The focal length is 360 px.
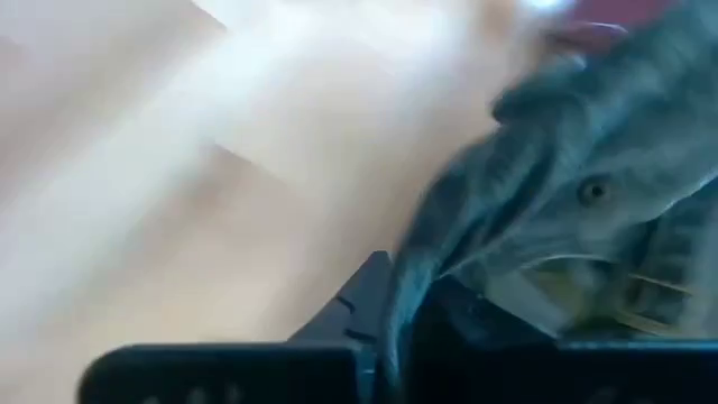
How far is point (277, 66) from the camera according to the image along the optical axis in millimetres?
179

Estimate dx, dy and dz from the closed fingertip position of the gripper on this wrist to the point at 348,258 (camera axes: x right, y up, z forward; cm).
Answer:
(-1.8, -0.5, 4.7)

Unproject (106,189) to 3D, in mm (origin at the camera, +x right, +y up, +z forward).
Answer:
(-94, 6, 130)

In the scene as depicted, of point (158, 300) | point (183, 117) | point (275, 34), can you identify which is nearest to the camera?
point (158, 300)

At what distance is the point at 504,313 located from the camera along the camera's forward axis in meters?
0.07

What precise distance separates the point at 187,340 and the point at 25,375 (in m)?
0.04

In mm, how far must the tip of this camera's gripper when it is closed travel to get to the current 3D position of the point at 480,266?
24

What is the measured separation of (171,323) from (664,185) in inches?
6.39

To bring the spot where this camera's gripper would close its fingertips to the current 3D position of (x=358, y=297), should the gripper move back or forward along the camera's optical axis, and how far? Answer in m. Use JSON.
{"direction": "back", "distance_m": 0.036}

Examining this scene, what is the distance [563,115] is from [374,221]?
9.0cm

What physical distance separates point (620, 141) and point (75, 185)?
178 mm

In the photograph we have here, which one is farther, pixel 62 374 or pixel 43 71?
pixel 43 71

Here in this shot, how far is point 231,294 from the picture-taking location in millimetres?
133

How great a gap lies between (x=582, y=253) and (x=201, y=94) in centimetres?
16.1

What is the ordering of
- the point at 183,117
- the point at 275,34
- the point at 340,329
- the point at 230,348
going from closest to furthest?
1. the point at 230,348
2. the point at 340,329
3. the point at 183,117
4. the point at 275,34

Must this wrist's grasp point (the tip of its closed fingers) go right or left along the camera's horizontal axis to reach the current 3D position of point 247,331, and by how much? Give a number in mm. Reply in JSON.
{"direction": "left", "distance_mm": 53}

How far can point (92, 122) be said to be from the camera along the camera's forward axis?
137 mm

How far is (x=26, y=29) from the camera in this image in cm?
14.1

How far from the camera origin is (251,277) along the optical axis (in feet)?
0.45

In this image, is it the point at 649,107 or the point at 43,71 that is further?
the point at 43,71

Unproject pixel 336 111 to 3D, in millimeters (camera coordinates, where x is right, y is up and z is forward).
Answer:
(-15, 46, 182)

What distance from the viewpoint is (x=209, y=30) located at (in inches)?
6.77

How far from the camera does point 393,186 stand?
0.18 m

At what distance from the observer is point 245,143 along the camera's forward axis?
0.517 feet

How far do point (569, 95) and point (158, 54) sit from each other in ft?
0.53

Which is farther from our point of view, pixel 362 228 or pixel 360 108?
pixel 360 108

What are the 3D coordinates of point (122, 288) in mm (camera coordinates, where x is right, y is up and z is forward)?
(-82, -28, 121)
